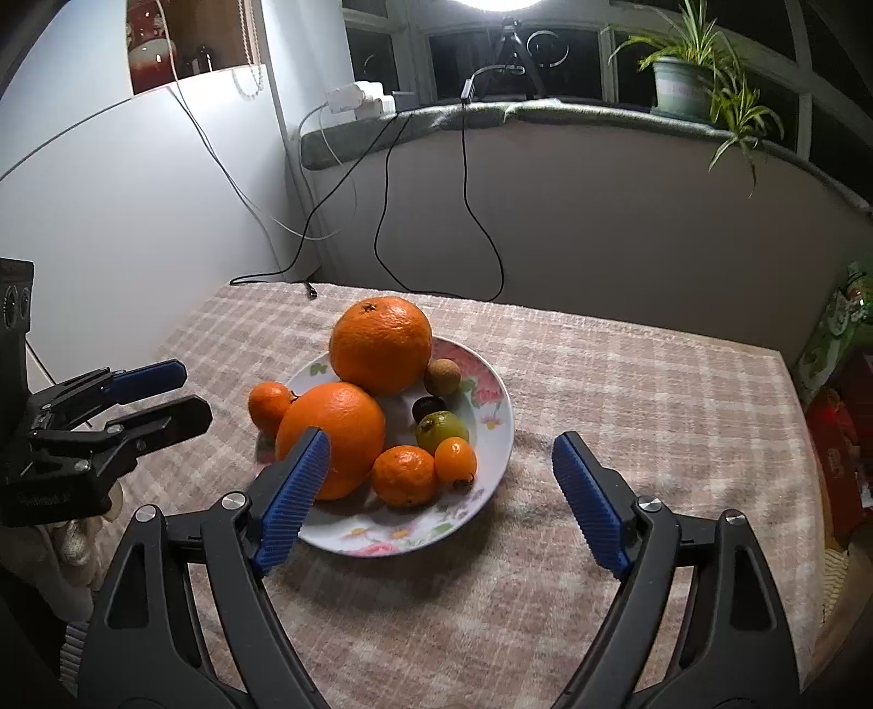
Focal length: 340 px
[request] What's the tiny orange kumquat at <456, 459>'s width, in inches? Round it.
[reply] 1 in
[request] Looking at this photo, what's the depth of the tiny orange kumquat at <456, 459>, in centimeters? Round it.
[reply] 18 cm
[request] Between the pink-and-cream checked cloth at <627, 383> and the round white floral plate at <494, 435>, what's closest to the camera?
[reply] the round white floral plate
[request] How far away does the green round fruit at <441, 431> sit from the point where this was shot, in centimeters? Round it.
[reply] 20 cm
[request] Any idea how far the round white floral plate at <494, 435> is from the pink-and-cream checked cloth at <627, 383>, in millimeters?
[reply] 132 mm
